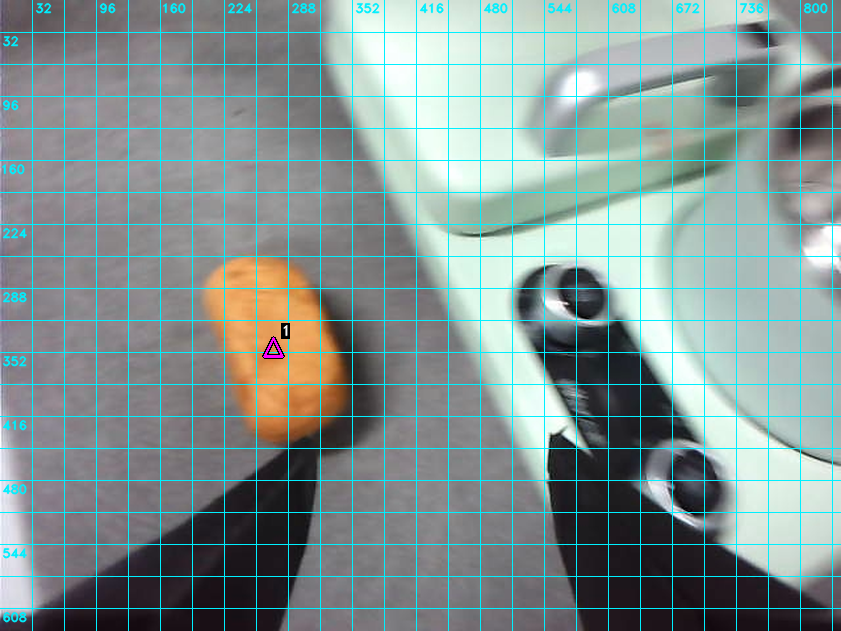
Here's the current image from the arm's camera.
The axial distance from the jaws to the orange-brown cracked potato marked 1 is 13.1 centimeters.
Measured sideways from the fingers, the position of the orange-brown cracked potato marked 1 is 6.9 centimeters left.
